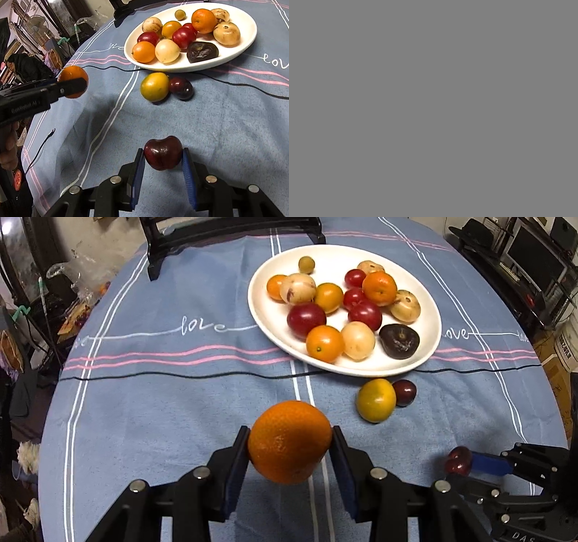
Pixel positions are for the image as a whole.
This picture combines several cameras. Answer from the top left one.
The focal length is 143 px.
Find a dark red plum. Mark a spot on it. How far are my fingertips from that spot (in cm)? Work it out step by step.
Where the fingertips would meet: at (165, 155), depth ≈ 12.9 cm
Dark red plum: at (163, 153), depth ≈ 10.6 cm
Ahead = object depth - fingertip depth = 10.6 - 12.9 = -2.3 cm
Right of the fingertips ≈ -0.2 cm
Down from the fingertips ≈ -0.9 cm
Total distance = sqrt(ahead^2 + right^2 + down^2) = sqrt((-2.3)^2 + (-0.2)^2 + (-0.9)^2) = 2.5 cm
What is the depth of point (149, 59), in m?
0.215
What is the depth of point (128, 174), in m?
0.084
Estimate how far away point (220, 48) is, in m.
0.200
